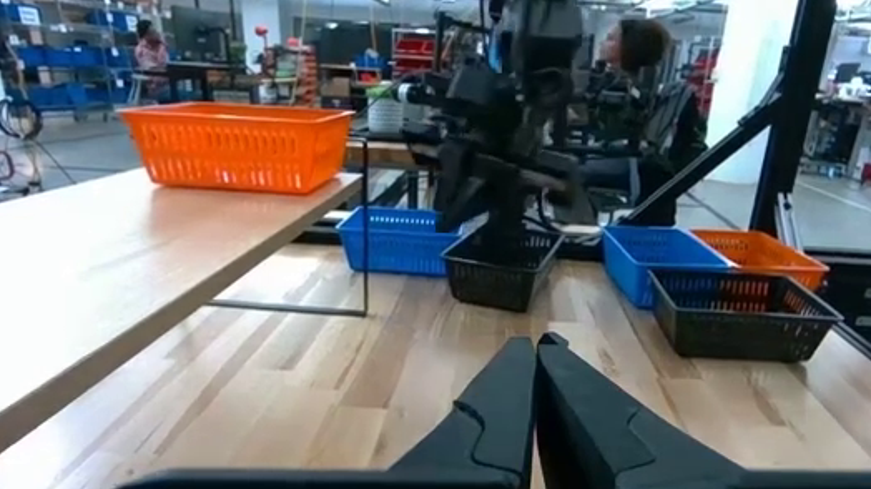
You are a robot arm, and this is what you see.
Relative to the end effector, the black basket located at (730,315) falls on the right.
In the gripper's forward direction, the gap from the tips to the black basket located at (730,315) measures 0.34 m.
